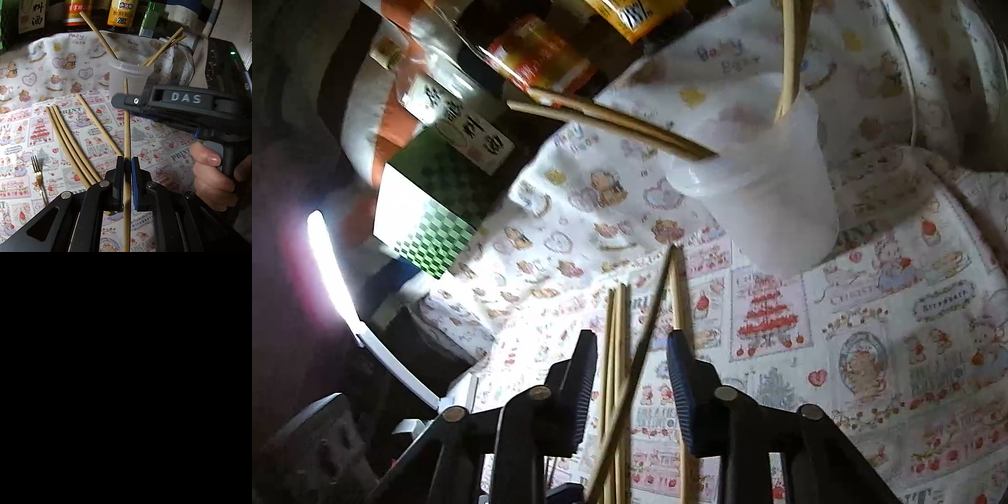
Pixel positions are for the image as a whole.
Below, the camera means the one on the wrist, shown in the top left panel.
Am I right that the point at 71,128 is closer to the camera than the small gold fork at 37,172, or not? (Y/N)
N
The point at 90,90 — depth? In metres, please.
0.30 m
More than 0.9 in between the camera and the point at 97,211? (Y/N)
Y
